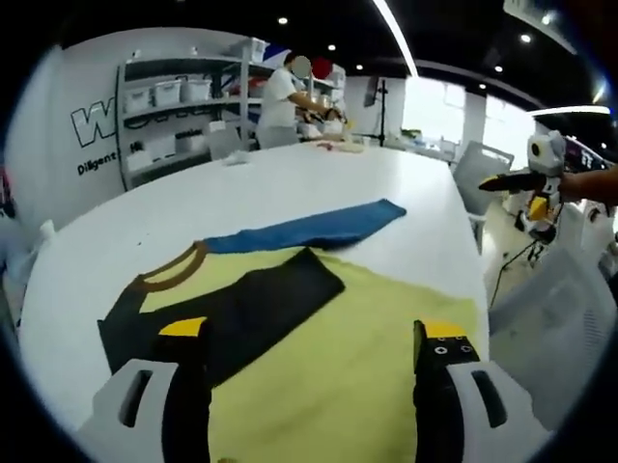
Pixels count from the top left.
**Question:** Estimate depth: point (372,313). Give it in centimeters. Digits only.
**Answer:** 21.3

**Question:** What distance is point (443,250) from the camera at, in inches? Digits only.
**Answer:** 12.9

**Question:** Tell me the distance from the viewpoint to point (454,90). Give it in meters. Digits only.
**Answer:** 3.403

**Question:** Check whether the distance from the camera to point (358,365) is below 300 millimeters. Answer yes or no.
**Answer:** Yes

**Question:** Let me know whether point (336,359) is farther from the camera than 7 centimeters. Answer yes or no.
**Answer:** Yes

